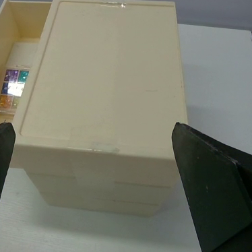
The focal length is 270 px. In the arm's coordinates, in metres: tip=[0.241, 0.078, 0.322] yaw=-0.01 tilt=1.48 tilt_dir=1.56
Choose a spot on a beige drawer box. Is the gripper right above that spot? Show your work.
Beige drawer box: at (107, 65)
Where the gripper would land: (99, 226)
Gap right in the image ~ 0.015 m
Gap up in the image ~ 0.125 m
Image right, in the arm's axes = (cos(yaw), sin(yaw)) = (cos(-0.01), sin(-0.01)) = (1.000, -0.010)
Image up, in the arm's axes = (-sin(yaw), cos(yaw)) = (0.010, 1.000)
Move = gap right * image right + gap up * image up = 0.015 * (1.000, -0.010) + 0.125 * (0.010, 1.000) = (0.016, 0.125) m
Goal = tip + move = (0.241, 0.078) + (0.016, 0.125) = (0.257, 0.203) m
Distance to move = sqrt(0.016**2 + 0.125**2) = 0.126 m
Lined up (within 0.02 m)? 0.126 >= 0.02, so no
